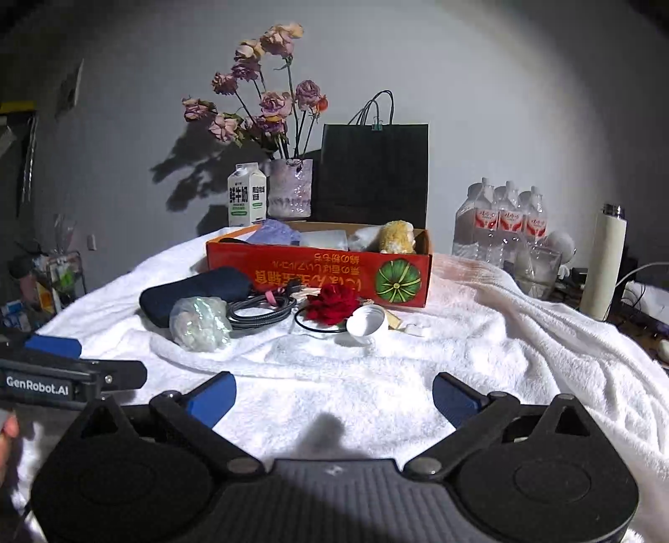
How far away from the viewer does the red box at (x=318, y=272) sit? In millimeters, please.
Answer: The depth is 391mm.
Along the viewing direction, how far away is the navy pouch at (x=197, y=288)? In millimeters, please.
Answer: The depth is 321mm.
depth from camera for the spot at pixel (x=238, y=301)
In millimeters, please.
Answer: It's 354mm away.
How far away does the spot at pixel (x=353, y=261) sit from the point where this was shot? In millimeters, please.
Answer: I'd say 373mm.
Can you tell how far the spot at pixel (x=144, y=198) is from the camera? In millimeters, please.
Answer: Roughly 1008mm.
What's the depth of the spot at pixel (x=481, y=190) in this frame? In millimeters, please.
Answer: I'd say 636mm.
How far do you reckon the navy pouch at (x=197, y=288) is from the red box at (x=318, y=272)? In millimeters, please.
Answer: Around 151mm, point to point.
